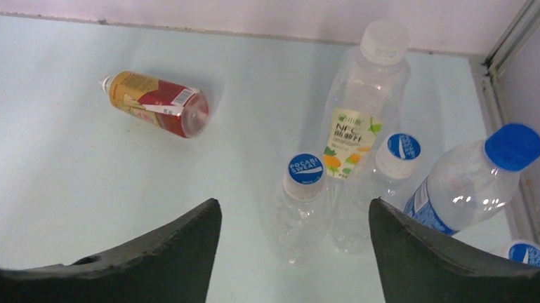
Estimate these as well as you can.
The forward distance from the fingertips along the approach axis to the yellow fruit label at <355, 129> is 15.0 cm.
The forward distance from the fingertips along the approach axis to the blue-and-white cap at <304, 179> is 4.5 cm.
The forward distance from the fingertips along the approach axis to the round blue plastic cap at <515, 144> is 5.9 cm.
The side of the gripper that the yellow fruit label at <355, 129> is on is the right.
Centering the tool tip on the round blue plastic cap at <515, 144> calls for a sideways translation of 14.8 cm to the right.
